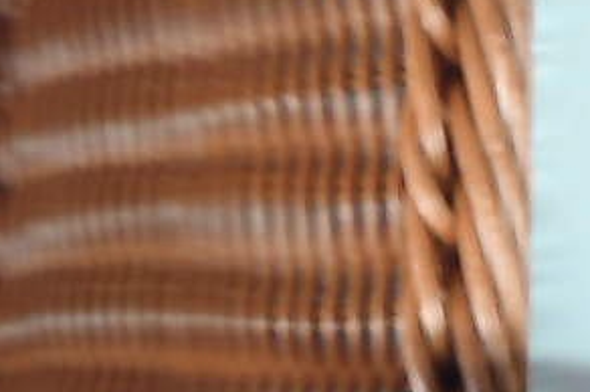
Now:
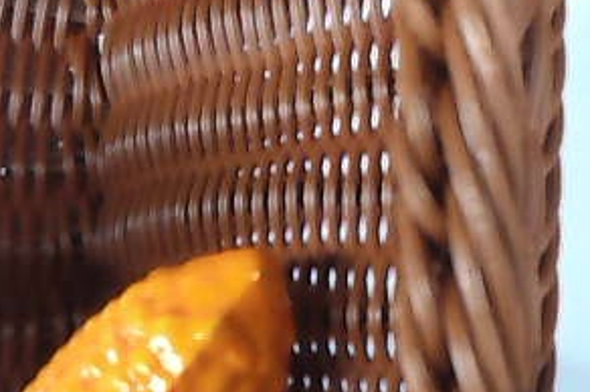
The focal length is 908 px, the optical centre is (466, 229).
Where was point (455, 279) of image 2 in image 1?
moved
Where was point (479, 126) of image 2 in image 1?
moved
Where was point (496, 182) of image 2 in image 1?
moved
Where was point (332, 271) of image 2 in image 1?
moved
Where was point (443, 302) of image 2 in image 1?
moved
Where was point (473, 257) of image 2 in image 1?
moved
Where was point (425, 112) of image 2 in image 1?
moved
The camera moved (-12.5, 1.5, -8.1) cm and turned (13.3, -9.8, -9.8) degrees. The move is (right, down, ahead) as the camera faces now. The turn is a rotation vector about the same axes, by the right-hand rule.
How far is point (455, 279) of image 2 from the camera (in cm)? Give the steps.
Match in image 1: it moved, so can't triangulate
Estimated depth: about 10.2 cm
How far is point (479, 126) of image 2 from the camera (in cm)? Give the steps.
Match in image 1: it moved, so can't triangulate
Estimated depth: about 10.1 cm
